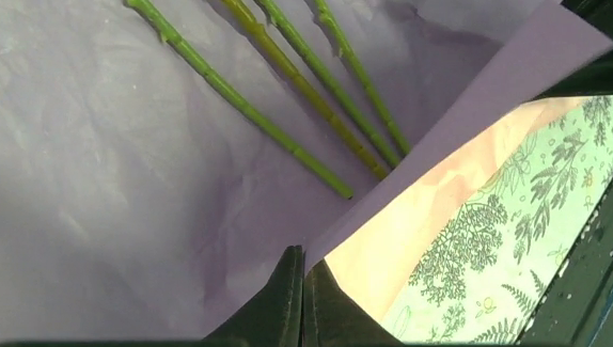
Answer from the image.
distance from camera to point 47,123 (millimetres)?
About 176 millimetres
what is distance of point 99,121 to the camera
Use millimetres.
About 185 millimetres
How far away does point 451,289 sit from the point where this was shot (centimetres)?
About 26.7 centimetres
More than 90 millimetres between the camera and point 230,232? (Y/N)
Y
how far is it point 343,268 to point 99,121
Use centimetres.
About 12.9 centimetres
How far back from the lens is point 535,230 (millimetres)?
About 301 millimetres
